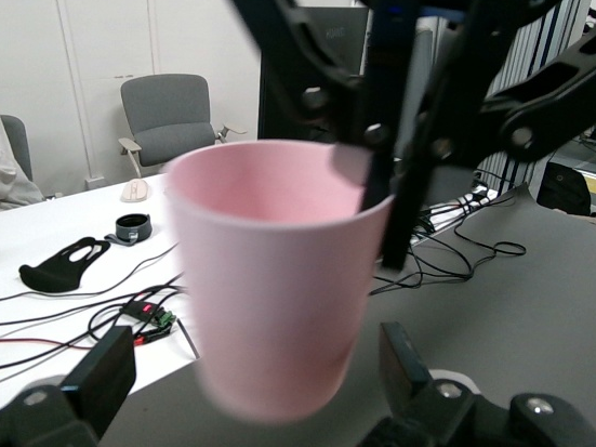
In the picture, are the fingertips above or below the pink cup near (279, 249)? below
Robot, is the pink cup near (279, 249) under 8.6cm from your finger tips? yep
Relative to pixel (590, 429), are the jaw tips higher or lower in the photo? higher
